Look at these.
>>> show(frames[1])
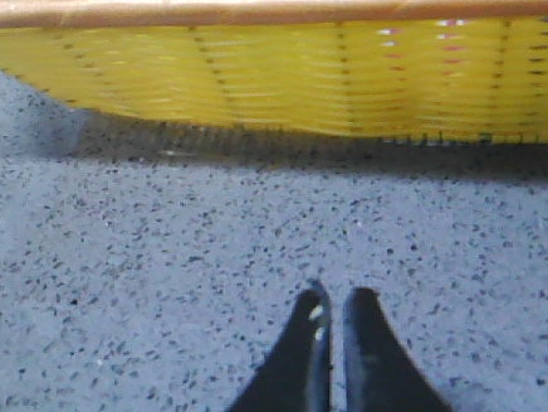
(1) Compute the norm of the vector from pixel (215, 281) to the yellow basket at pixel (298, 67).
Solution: 7.0 cm.
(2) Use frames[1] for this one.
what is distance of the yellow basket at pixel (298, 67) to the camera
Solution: 18.7 cm.
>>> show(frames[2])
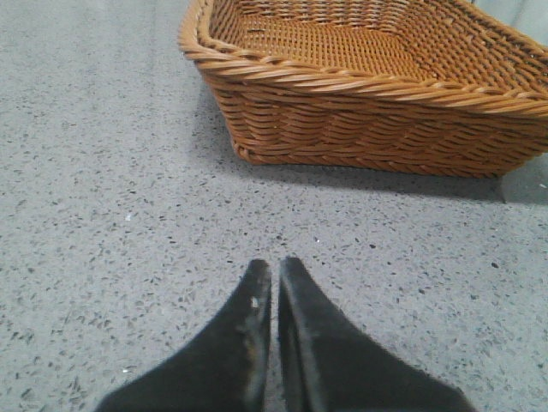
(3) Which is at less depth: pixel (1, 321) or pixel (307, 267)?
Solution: Pixel (1, 321).
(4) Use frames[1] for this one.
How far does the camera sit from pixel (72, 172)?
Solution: 24.0 cm.
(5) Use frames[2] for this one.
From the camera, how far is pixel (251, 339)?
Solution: 7.2 cm.
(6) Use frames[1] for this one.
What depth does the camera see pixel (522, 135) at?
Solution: 20.4 cm.
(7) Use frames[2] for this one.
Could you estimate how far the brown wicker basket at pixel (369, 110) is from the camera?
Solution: 19.9 cm.
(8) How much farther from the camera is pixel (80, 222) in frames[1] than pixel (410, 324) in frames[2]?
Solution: 4.8 cm.
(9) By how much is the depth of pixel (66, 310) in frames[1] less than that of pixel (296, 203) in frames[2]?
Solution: 3.2 cm.
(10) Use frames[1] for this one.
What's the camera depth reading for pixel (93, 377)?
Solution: 17.0 cm.
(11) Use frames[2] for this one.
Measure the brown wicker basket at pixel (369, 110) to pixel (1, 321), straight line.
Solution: 16.9 cm.
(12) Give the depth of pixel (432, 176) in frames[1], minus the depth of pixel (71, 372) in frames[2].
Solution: 8.0 cm.
